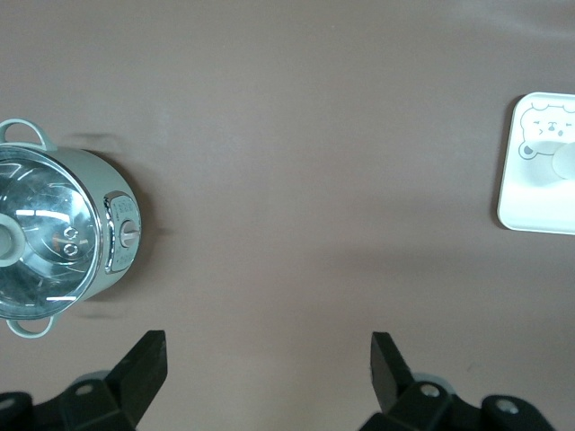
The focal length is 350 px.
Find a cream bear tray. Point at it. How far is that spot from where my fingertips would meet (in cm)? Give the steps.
Where the fingertips would meet: pixel (268, 351), depth ~ 16.4 cm
Cream bear tray: pixel (537, 184), depth ~ 57.0 cm
Forward = object depth - fingertip depth = 57.0 - 16.4 = 40.6 cm
Right of the fingertips ~ 41.9 cm
Down from the fingertips ~ -12.0 cm
Distance = sqrt(forward**2 + right**2 + down**2) = sqrt(40.6**2 + 41.9**2 + (-12.0)**2) = 59.6 cm
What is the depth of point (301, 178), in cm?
58.3
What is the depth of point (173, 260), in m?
0.608
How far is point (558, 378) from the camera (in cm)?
61.7
